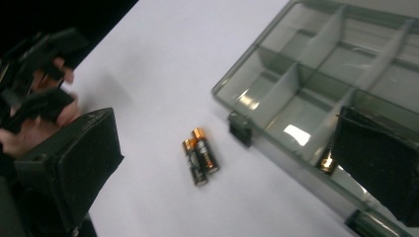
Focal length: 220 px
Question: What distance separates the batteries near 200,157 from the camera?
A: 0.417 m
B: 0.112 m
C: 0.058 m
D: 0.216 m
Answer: D

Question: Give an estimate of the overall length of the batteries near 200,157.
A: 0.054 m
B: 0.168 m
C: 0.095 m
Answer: A

